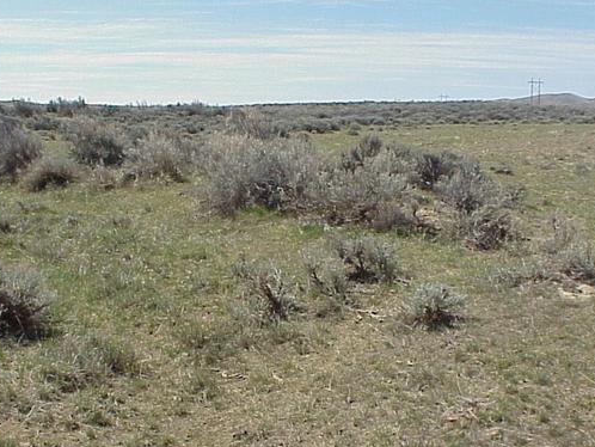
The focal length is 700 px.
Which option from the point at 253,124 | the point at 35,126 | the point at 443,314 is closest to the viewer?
the point at 443,314

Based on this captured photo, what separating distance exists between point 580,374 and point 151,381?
3728mm

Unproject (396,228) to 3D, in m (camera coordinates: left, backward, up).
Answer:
(-1.64, -11.74, -0.09)

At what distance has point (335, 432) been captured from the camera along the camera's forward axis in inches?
207

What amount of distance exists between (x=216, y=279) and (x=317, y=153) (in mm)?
7552

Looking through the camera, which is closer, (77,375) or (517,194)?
(77,375)

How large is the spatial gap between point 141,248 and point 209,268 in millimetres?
1595

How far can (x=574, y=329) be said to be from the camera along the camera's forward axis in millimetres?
7181

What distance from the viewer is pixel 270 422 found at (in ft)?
17.9

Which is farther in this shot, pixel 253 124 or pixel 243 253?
pixel 253 124

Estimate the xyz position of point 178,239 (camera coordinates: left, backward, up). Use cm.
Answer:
(195, -1153, -27)

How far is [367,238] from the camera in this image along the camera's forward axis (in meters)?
9.53

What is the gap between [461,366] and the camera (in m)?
6.36

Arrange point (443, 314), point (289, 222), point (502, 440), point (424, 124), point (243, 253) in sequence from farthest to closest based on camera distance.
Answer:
1. point (424, 124)
2. point (289, 222)
3. point (243, 253)
4. point (443, 314)
5. point (502, 440)

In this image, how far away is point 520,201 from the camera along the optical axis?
14915 mm

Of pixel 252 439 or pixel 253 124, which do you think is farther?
pixel 253 124

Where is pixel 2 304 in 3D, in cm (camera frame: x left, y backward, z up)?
(298, -708, -82)

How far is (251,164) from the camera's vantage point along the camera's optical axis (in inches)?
550

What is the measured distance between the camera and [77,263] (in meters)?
9.82

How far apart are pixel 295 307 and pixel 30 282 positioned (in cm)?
289

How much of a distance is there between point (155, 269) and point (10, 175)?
10.00 m

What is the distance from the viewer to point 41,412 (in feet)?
17.6

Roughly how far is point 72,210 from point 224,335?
7997mm
